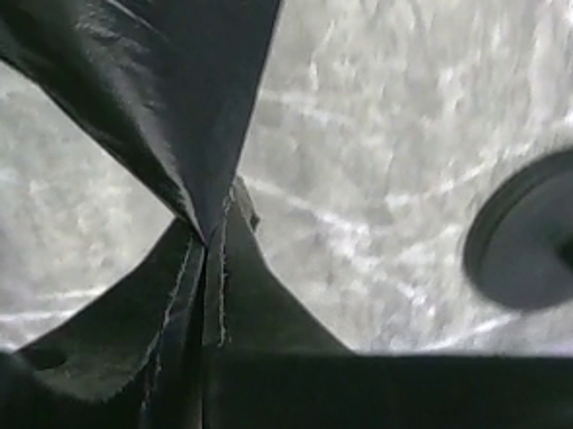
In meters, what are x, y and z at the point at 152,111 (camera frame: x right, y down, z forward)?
(-0.024, -0.019, 0.135)

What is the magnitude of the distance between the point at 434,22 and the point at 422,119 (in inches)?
2.02

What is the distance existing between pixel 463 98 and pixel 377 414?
35.6 cm

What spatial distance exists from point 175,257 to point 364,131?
0.27 metres

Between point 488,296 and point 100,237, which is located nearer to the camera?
point 100,237

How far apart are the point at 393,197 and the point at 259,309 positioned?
0.31m

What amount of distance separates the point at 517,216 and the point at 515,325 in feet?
0.35

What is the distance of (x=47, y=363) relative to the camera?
71 mm

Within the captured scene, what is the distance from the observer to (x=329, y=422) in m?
0.03

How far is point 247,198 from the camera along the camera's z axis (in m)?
0.37

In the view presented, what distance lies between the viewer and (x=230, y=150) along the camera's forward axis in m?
0.14

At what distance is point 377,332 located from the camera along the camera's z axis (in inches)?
18.13

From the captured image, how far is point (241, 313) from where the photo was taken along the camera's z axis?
90 millimetres

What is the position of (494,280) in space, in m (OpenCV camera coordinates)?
(0.117, 0.036, 0.446)

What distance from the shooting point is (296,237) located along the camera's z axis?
39.3 centimetres

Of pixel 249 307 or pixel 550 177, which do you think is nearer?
pixel 249 307

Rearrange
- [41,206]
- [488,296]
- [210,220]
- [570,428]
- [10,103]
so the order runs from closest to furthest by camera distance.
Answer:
[570,428] < [210,220] < [10,103] < [41,206] < [488,296]

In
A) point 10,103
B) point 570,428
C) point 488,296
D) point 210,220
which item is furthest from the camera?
point 488,296

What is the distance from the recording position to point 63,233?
0.34 m

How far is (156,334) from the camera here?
8.3 centimetres

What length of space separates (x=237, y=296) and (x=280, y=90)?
0.25 m

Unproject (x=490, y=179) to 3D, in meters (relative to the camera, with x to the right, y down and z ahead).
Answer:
(0.108, -0.019, 0.414)

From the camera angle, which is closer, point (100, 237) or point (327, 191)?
point (100, 237)
